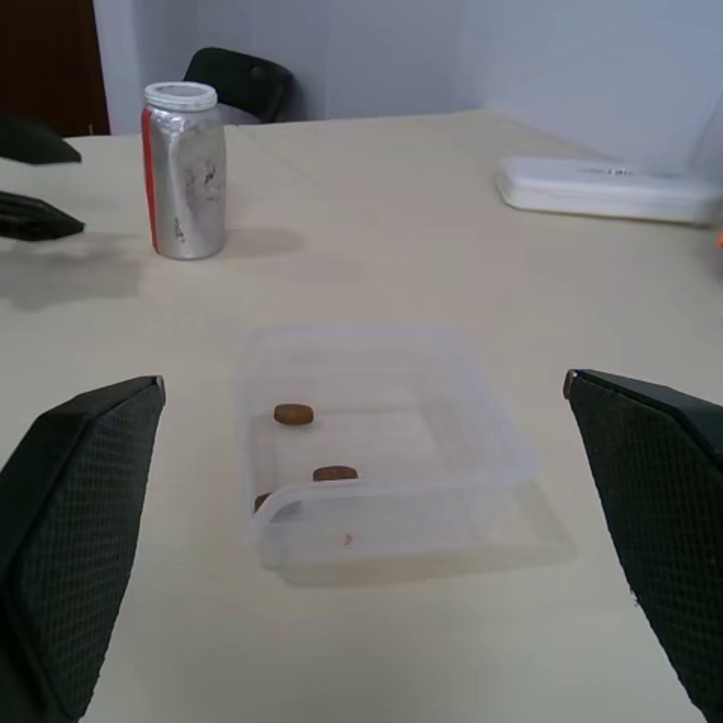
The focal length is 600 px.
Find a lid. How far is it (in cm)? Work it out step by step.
Pixel: (181, 97)
Opposite edges: (145, 96), (216, 96)
Span in the image = 216 - 145 = 71 px
Actual span: about 4.4 cm
Depth = focal length * actual span / span in the image = 600 * 4.4 / 71 = 37.2 cm
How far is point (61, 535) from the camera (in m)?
0.063
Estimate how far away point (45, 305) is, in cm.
36.6
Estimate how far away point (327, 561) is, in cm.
22.4
